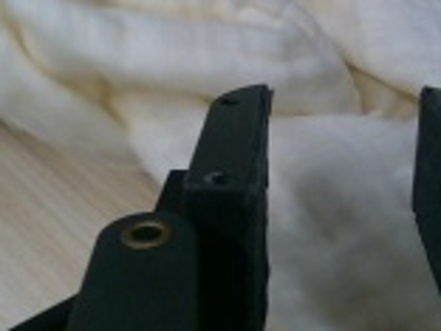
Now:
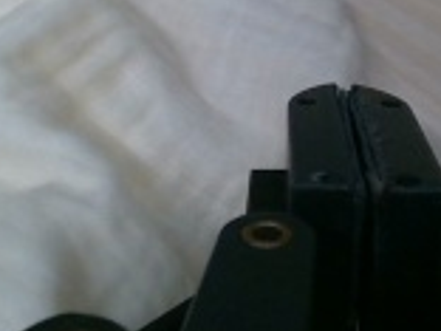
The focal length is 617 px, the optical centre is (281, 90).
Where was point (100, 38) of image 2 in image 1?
out of view
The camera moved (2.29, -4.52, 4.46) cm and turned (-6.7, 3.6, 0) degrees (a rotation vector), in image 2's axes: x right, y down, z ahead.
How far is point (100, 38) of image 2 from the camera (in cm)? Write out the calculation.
Match in image 1: out of view, so can't triangulate
Depth ≈ 9.5 cm
